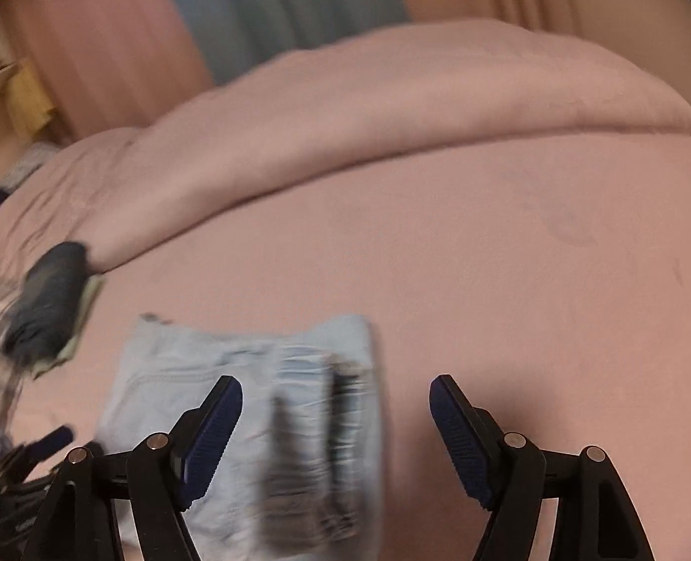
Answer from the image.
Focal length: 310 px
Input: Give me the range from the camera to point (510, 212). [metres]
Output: Point (510, 212) is at a depth of 0.250 m.
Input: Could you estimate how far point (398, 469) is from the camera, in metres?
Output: Measured from the camera, point (398, 469) is 0.154 m away.
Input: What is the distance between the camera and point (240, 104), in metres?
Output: Measured from the camera, point (240, 104) is 0.633 m away.
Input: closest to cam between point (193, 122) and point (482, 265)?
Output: Depth-wise, of point (193, 122) and point (482, 265), the nearer is point (482, 265).
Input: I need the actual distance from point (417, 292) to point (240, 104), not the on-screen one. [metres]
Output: As the crow flies, point (417, 292) to point (240, 104) is 0.669 m.
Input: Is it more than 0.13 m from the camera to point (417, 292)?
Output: Yes.
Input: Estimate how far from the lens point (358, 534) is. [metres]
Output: Measured from the camera, point (358, 534) is 0.126 m away.
